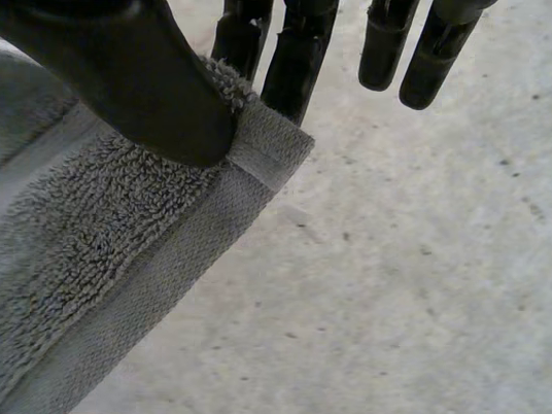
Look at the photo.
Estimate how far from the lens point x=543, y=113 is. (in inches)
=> 24.5 inches
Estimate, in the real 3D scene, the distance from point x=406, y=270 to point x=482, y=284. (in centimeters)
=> 10.3 centimeters
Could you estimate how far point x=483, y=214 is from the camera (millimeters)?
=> 581 millimeters
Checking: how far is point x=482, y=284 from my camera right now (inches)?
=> 21.9 inches
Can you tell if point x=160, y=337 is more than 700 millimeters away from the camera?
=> no
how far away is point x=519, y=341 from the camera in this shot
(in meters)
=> 0.540 meters
